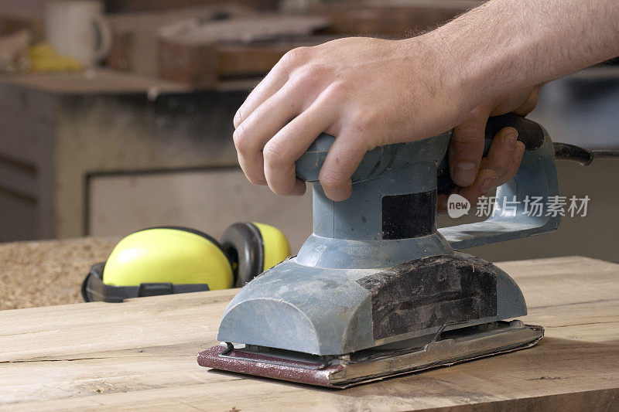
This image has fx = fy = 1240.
How far does the ear muff headband at <128, 291> lie from the point of view of this shot?
[A] 0.461 metres
[B] 2.007 metres
[C] 0.221 metres
[D] 0.962 metres
Answer: D
What distance is there between the ear muff cup at <159, 265> and the power sander at <390, 272>?
[A] 0.273 metres
[B] 0.111 metres
[C] 0.174 metres
[D] 0.070 metres
Answer: A
Which one's further back, the black ear cushion at <244, 251> or the power sander at <390, 272>?
[A] the power sander
[B] the black ear cushion
Answer: B
